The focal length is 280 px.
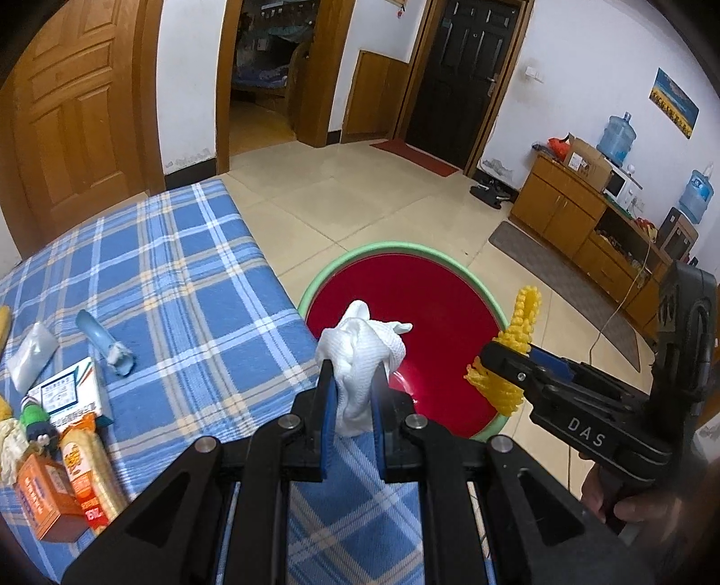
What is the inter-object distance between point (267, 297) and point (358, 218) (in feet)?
3.989

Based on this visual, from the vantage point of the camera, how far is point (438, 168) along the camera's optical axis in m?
2.193

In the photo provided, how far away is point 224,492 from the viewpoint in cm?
5.6

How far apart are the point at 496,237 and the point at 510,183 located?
0.946m

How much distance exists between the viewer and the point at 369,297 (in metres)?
0.362

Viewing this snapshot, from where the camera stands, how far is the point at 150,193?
1152 millimetres

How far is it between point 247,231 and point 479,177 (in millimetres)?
2530

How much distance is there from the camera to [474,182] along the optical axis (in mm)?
2206

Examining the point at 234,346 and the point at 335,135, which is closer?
the point at 234,346

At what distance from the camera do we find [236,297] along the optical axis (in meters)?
0.215

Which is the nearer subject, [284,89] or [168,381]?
[168,381]

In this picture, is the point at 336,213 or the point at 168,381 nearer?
the point at 168,381

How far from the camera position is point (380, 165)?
1.943 meters

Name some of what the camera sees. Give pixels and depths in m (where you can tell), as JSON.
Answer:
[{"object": "orange box", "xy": [42, 499]}, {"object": "blue plaid table", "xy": [180, 279], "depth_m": 0.216}, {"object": "blue tube", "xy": [103, 342]}, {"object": "white box", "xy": [67, 396]}, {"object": "crumpled white tissue", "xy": [362, 355], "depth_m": 0.106}, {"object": "clear wrapper", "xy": [29, 355]}]

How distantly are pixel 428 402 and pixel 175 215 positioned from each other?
0.473 metres

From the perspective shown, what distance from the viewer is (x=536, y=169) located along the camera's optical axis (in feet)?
4.661

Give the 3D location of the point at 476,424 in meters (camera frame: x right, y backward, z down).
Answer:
(0.126, -0.251, 0.134)

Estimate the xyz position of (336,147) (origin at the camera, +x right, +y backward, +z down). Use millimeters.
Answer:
(-167, -2068, -1252)
